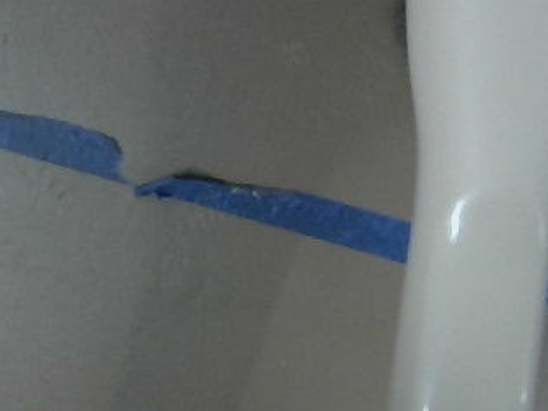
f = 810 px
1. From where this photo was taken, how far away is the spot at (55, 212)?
~19.2cm
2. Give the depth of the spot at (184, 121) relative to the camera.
~18.3cm
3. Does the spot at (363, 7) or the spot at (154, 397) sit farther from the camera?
the spot at (154, 397)
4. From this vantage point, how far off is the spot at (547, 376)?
~19.2cm
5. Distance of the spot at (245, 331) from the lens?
~19.6cm
